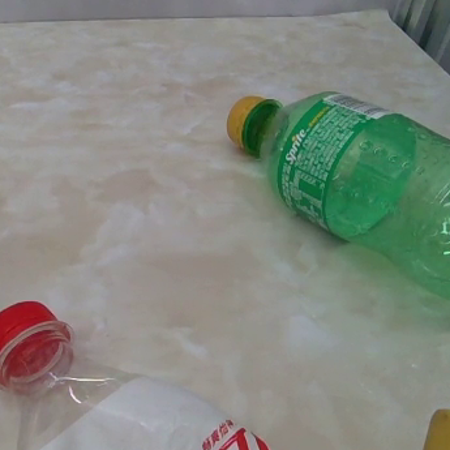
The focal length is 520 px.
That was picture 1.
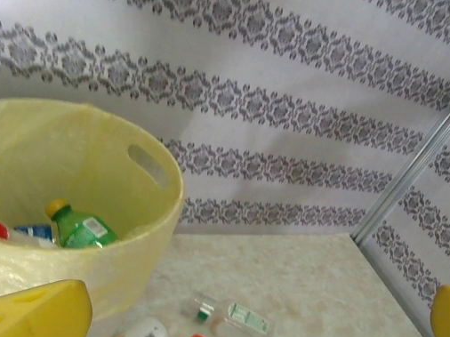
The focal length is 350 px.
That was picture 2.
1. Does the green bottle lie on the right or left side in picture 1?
Right.
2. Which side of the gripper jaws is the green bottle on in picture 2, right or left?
Left.
